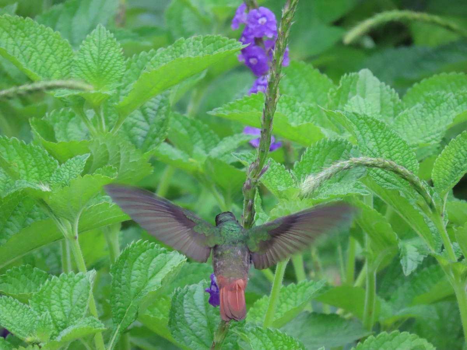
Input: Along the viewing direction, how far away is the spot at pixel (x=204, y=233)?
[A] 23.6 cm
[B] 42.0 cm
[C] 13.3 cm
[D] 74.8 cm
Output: B
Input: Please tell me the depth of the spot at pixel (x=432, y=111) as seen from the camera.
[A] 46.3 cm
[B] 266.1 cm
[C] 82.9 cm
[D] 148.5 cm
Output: A
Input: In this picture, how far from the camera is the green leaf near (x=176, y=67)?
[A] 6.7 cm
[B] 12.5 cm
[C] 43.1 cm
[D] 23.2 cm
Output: C
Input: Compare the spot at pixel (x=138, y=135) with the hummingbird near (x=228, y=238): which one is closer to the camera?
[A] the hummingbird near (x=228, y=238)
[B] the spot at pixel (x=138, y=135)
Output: A
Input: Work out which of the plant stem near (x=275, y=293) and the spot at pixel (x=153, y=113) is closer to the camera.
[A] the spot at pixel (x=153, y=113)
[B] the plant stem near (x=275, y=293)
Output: B
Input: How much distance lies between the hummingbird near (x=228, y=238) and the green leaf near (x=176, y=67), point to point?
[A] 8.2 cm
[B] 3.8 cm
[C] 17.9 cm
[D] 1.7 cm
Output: A
